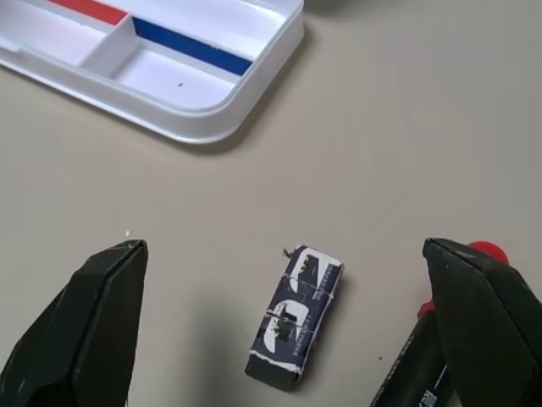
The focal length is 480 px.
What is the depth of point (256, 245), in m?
0.170
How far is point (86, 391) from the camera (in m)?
0.080
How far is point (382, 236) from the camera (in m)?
0.171
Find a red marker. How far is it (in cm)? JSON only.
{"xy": [422, 363], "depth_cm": 13.8}
